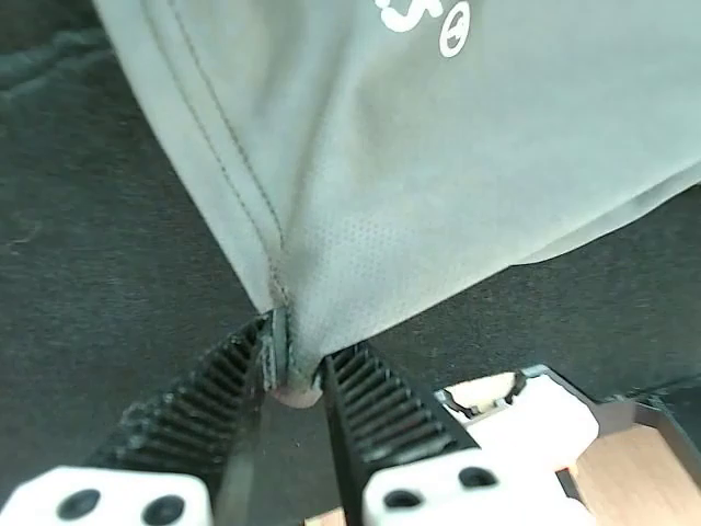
> am i right that point column 27, row 133 is further from camera than point column 154, row 284
Reply YES or NO.
NO
> Is point column 264, row 204 nearer the camera than point column 158, row 426, or is it the reverse?
point column 158, row 426
> Check if point column 651, row 232 is closer to camera than point column 153, row 32. Reply YES or NO.
NO
